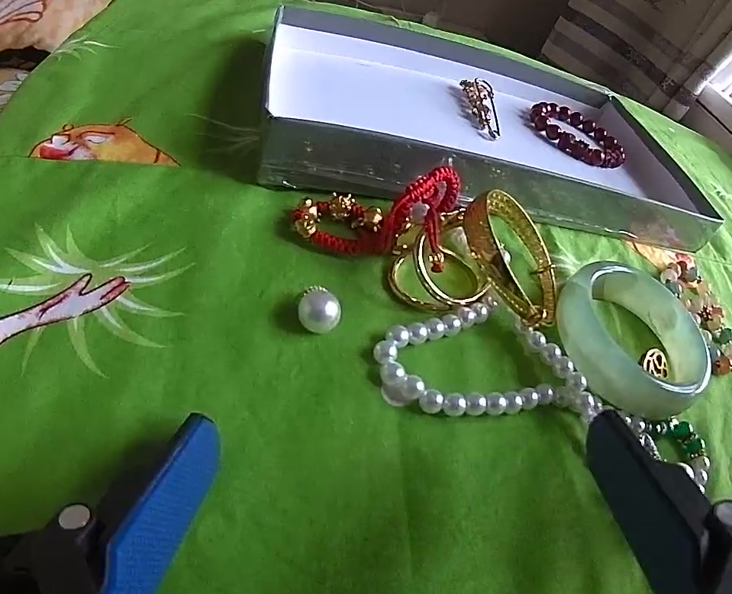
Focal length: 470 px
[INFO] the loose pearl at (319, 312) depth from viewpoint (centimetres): 14.8
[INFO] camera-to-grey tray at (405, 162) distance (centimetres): 18.8
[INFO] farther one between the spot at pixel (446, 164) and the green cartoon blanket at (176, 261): spot at pixel (446, 164)
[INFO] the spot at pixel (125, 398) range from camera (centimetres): 12.1
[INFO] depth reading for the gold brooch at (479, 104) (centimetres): 28.6
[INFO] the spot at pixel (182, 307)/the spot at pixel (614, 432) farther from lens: spot at pixel (182, 307)
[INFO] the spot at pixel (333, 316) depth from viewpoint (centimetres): 15.0
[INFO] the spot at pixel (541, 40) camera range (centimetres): 103.1
